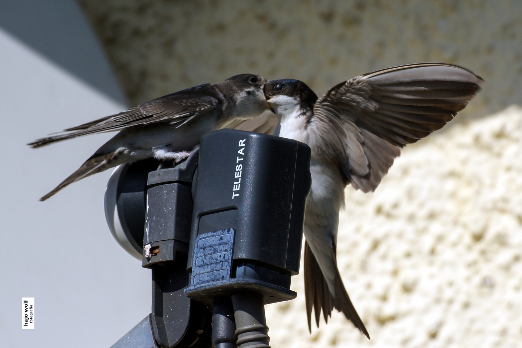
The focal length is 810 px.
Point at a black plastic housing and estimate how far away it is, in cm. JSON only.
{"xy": [249, 214], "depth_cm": 42.4}
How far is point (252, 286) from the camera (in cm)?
41.5
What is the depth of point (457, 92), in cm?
58.7
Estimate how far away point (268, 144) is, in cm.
43.4
